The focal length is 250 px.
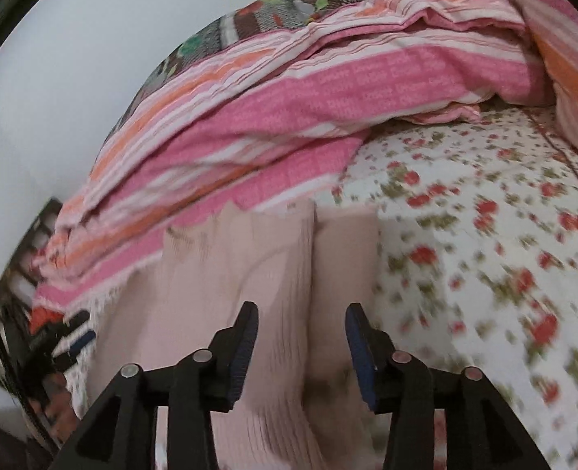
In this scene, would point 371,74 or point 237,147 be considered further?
point 237,147

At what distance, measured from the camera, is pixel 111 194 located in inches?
15.66

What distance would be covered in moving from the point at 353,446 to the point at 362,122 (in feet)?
0.983

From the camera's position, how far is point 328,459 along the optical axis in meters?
0.095

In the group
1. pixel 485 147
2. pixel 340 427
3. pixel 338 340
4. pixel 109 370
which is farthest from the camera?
pixel 109 370

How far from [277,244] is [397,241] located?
107mm

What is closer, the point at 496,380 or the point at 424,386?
the point at 424,386

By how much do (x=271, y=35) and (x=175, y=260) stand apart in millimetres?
361

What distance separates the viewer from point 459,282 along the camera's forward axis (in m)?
0.135

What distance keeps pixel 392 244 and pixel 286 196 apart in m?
0.150

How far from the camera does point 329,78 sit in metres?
0.238

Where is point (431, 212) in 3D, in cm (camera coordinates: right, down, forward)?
(11.8, -2.0, 18.4)

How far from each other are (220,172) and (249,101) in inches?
4.51

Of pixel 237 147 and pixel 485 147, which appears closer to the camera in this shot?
pixel 485 147

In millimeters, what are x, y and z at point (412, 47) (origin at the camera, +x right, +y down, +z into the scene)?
(129, -206, 190)

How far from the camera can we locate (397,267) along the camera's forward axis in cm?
17.0

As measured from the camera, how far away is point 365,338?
0.279 ft

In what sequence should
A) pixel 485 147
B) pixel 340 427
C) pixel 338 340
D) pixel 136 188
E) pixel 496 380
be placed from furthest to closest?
pixel 136 188 → pixel 485 147 → pixel 338 340 → pixel 340 427 → pixel 496 380

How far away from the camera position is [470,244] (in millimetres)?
147

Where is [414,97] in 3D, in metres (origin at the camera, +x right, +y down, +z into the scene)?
(0.137, -0.156, 0.225)

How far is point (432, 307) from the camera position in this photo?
0.134 metres

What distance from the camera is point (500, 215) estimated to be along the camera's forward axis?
0.145 meters

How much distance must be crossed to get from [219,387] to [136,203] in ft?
1.386
